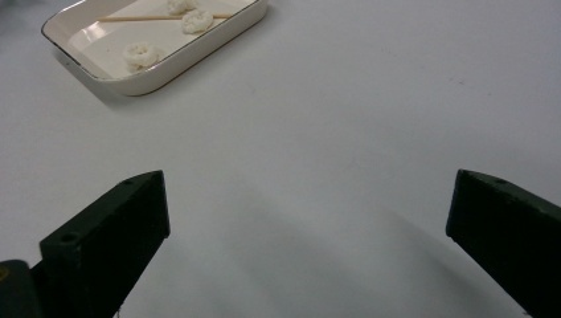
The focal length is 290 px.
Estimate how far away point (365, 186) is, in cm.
12.6
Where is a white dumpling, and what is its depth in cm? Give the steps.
Position in the image: (197, 20)
Opposite edges: (181, 24), (212, 17)
Size in the image = sqrt((212 - 181)^2 + (24 - 17)^2) = 32 px
Actual size: about 2.5 cm
Depth = focal length * actual size / size in the image = 290 * 2.5 / 32 = 22.7 cm
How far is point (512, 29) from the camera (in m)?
0.179
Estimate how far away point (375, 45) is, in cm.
18.8
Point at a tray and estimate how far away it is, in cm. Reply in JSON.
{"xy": [90, 40], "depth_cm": 24.2}
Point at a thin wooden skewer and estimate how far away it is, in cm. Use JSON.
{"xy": [119, 17], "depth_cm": 25.8}
